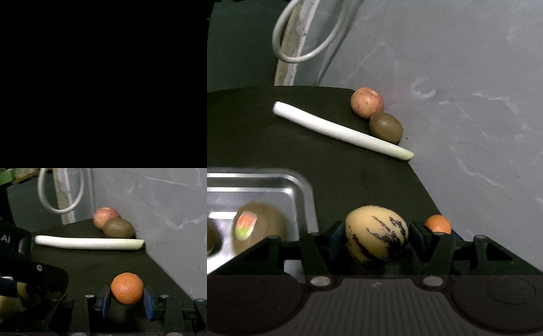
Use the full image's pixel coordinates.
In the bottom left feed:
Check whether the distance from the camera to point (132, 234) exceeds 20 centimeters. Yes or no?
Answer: yes
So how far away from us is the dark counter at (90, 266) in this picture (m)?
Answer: 0.291
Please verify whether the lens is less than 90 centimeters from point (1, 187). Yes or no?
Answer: no
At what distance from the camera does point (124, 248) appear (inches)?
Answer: 12.2
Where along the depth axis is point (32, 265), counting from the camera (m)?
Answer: 0.100
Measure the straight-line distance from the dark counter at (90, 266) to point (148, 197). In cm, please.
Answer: 15.5
